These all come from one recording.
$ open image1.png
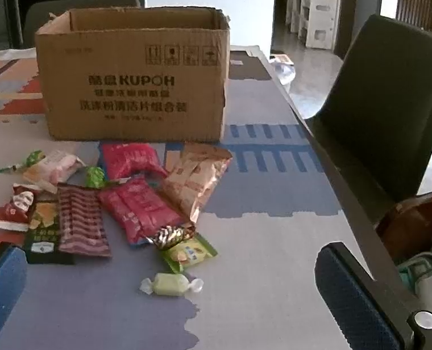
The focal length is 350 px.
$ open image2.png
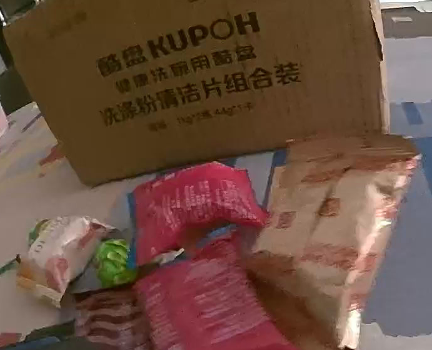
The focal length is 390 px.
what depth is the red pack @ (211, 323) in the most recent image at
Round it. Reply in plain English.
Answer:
The red pack @ (211, 323) in the most recent image sits about 13 cm away.
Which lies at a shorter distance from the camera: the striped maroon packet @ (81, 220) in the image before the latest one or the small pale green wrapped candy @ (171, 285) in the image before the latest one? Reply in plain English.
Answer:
The small pale green wrapped candy is nearer.
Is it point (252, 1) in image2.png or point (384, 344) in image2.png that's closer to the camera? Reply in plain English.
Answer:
That would be point (384, 344) in image2.png.
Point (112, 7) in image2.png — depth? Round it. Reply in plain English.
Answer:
About 21 cm.
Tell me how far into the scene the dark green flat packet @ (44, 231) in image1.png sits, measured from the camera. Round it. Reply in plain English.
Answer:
That's 29 cm.
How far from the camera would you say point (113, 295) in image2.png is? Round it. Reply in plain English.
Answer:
The camera is 17 cm from point (113, 295) in image2.png.
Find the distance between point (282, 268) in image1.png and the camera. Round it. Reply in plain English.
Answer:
The camera is 30 cm from point (282, 268) in image1.png.
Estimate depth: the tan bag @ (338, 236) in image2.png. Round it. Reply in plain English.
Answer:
12 cm from the camera.
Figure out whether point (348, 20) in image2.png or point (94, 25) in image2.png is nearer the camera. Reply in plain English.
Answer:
Point (348, 20) in image2.png is nearer the lens.
